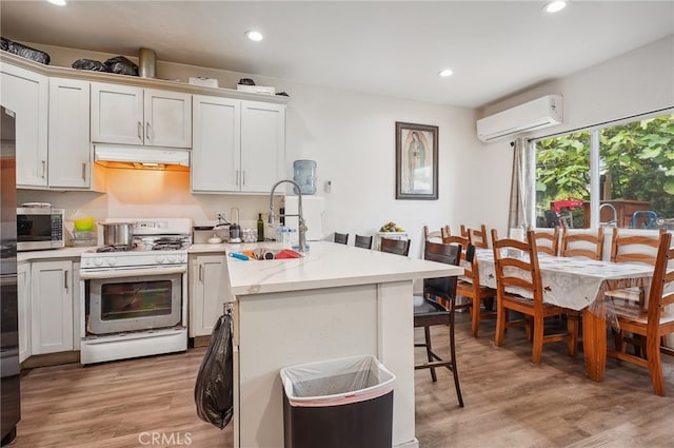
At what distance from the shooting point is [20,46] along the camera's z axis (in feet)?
8.59

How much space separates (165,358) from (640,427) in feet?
10.4

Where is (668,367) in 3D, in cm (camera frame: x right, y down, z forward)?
(249, 108, 247)

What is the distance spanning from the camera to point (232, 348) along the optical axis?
148cm

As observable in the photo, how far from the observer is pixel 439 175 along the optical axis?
4566 mm

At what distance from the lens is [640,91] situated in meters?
3.05

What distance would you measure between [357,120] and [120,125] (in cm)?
251

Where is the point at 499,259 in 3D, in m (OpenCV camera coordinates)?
(1.38, 0.30, 2.79)

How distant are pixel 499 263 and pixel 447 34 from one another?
6.58 ft

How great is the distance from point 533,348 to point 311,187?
255 centimetres

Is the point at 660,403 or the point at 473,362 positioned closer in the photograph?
the point at 660,403

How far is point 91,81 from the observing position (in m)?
2.82

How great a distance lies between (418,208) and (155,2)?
11.4 feet

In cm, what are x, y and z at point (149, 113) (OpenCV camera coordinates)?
(-170, -100, 298)

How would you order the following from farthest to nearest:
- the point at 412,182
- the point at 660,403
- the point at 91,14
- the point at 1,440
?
the point at 412,182 → the point at 91,14 → the point at 660,403 → the point at 1,440

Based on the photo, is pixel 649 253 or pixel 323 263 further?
pixel 649 253

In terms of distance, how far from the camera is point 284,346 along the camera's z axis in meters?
1.30

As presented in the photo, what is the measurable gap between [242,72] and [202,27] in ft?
2.79

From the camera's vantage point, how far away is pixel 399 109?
4.30 metres

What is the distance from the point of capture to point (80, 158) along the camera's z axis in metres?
2.81

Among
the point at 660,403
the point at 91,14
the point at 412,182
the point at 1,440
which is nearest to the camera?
the point at 1,440

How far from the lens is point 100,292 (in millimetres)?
2537

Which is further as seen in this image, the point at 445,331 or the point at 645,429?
the point at 445,331
